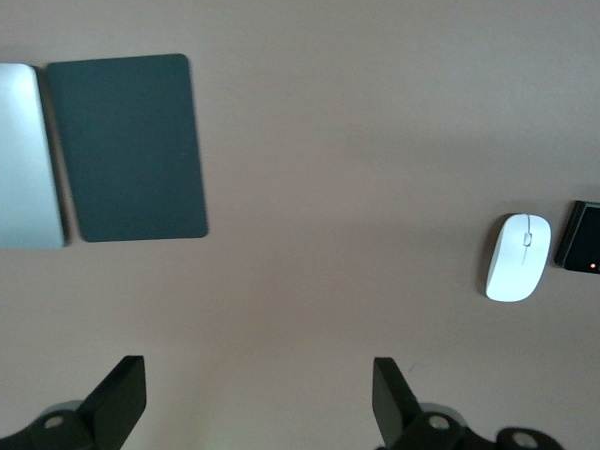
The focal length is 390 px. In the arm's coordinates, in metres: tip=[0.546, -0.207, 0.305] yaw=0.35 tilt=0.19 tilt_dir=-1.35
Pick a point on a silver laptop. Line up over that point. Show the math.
Silver laptop: pixel (10, 209)
Going straight down, the gripper lands at: (280, 212)
Error right in the picture ~ -0.326 m
Error up in the picture ~ 0.009 m
Picture right, in the arm's axes = (cos(yaw), sin(yaw)) = (cos(0.35), sin(0.35)) = (0.939, 0.343)
Picture up, in the arm's axes = (-sin(yaw), cos(yaw)) = (-0.343, 0.939)
Move = error right * picture right + error up * picture up = -0.326 * (0.939, 0.343) + 0.009 * (-0.343, 0.939) = (-0.309, -0.103) m
Target = tip + move = (0.546, -0.207) + (-0.309, -0.103) = (0.237, -0.310) m
Distance to move = sqrt((-0.309)**2 + (-0.103)**2) = 0.326 m
Lined up already (within 0.02 m)? 0.326 >= 0.02, so no
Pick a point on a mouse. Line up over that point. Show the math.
Mouse: pixel (518, 261)
Going straight down, the gripper lands at: (280, 212)
Error right in the picture ~ 0.280 m
Error up in the picture ~ -0.059 m
Picture right, in the arm's axes = (cos(yaw), sin(yaw)) = (cos(0.35), sin(0.35)) = (0.939, 0.343)
Picture up, in the arm's axes = (-sin(yaw), cos(yaw)) = (-0.343, 0.939)
Move = error right * picture right + error up * picture up = 0.280 * (0.939, 0.343) + (-0.059) * (-0.343, 0.939) = (0.283, 0.041) m
Target = tip + move = (0.546, -0.207) + (0.283, 0.041) = (0.829, -0.166) m
Distance to move = sqrt(0.283**2 + 0.041**2) = 0.286 m
Lined up already (within 0.02 m)? 0.286 >= 0.02, so no
